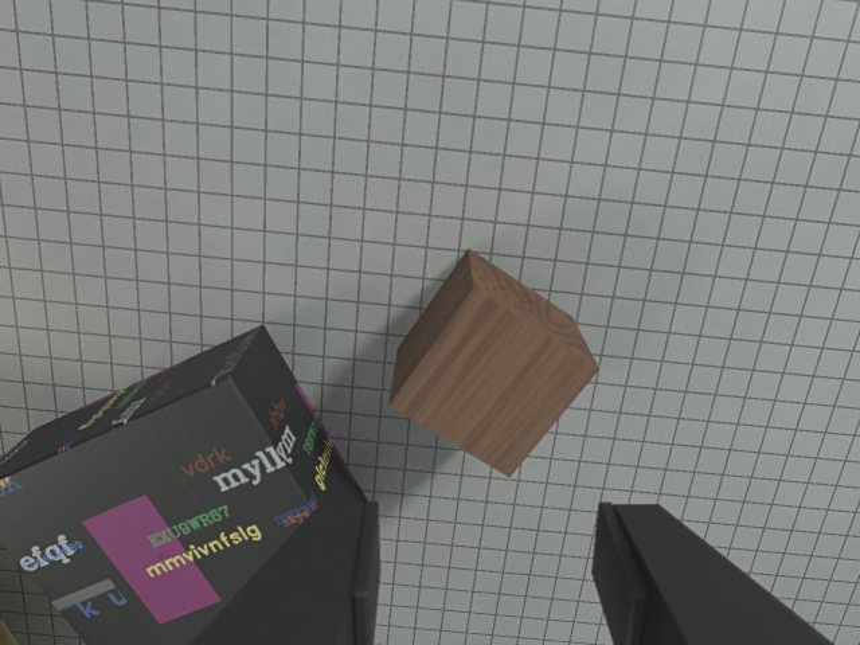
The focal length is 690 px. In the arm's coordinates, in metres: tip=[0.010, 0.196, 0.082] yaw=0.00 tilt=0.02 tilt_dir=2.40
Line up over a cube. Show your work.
Cube: pixel (489, 364)
Where the gripper would land: (473, 395)
Offset right in the picture ≈ 0.004 m
Offset up in the picture ≈ 0.009 m
Picture right, in the arm's axes = (cos(yaw), sin(yaw)) = (cos(0.00), sin(0.00)) = (1.000, 0.000)
Picture up, in the arm's axes = (-sin(yaw), cos(yaw)) = (0.000, 1.000)
Move = offset right * picture right + offset up * picture up = 0.004 * (1.000, 0.000) + 0.009 * (0.000, 1.000) = (0.004, 0.009) m
Target = tip + move = (0.010, 0.196) + (0.004, 0.009) = (0.014, 0.205) m
Length of the move = sqrt(0.004^2 + 0.009^2) = 0.010 m
Lined up already (within 0.02 m)? 0.010 < 0.02, so yes
